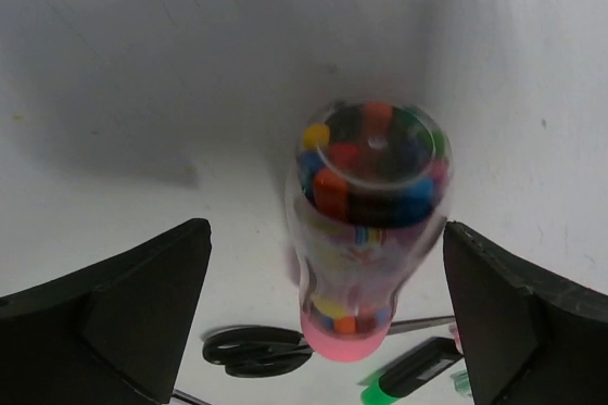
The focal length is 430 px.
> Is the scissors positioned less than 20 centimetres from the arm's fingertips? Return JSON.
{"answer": true}
